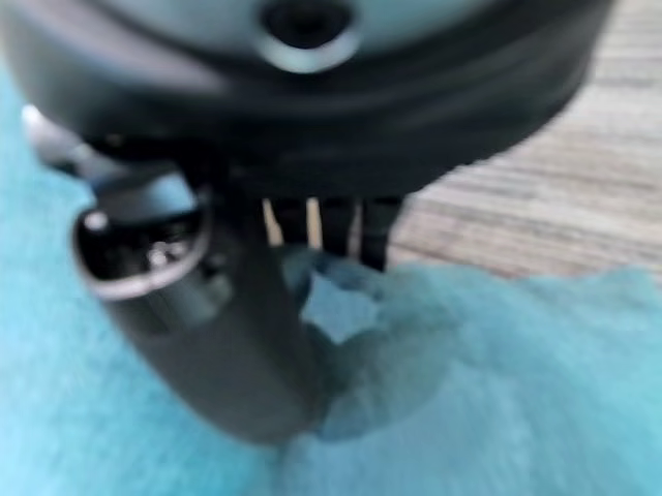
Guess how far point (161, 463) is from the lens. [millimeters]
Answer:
81 millimeters
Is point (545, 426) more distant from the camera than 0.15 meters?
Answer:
Nope
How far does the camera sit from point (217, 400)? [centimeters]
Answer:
7.8 centimeters
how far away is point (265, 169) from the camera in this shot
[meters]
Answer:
0.065 meters
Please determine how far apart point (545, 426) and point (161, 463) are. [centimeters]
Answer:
12.0 centimeters
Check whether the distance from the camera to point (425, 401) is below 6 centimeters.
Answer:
Nope
